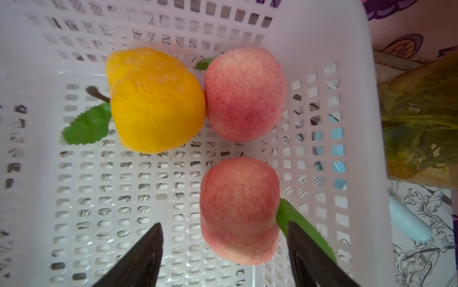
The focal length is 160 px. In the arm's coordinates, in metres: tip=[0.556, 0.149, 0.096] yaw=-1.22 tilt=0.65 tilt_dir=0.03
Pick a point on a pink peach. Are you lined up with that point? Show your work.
Pink peach: at (238, 211)
Where the gripper would land if lowered straight down: (222, 226)
Offset right in the image ≈ 0.010 m
Offset up in the image ≈ 0.009 m
Image right, in the arm's axes = (cos(yaw), sin(yaw)) = (cos(-1.22), sin(-1.22)) = (0.344, -0.939)
Image up, in the arm's axes = (-sin(yaw), cos(yaw)) = (0.939, 0.344)
Move = offset right × image right + offset up × image up = 0.010 × (0.344, -0.939) + 0.009 × (0.939, 0.344) = (0.012, -0.006) m
New position = tip + move = (0.556, 0.149) + (0.012, -0.006) = (0.568, 0.143) m
Distance to move = √(0.012² + (-0.006)²) = 0.013 m
Lined up (within 0.02 m)? 0.013 < 0.02, so yes
